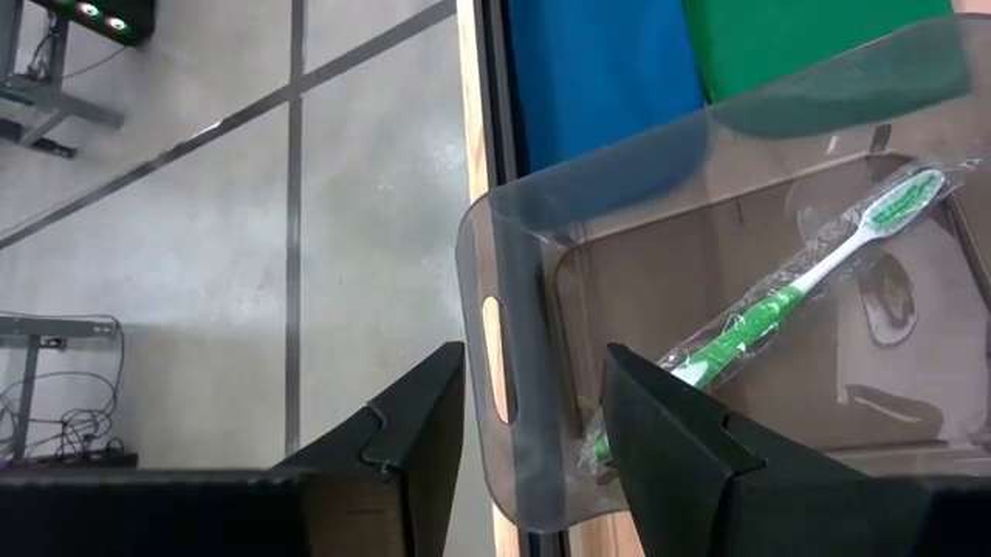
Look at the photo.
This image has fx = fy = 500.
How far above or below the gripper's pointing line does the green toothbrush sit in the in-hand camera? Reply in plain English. Offset is 0.018 metres up.
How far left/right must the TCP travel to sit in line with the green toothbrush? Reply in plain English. Something like 0.151 metres right.
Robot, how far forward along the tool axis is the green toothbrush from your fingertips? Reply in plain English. Around 0.101 metres to go.
